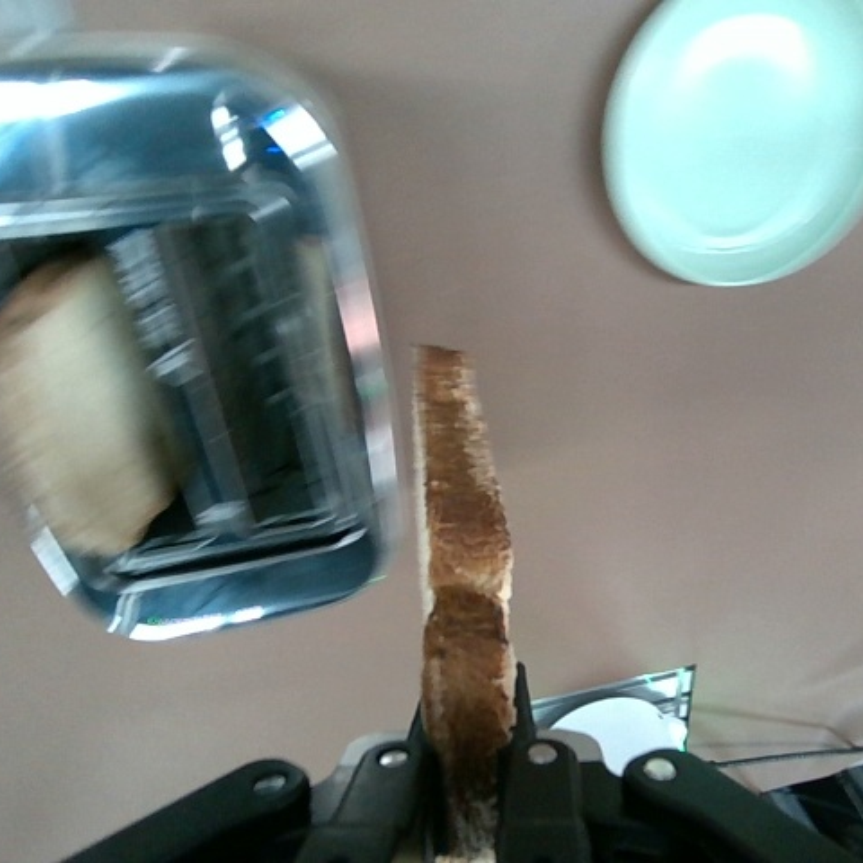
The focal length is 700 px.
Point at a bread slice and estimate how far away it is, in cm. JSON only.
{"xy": [74, 414], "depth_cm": 25.0}
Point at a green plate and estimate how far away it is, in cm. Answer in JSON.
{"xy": [754, 124], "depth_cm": 46.1}
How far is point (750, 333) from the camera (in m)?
0.544
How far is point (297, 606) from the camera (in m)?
0.334
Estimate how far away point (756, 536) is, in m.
0.649
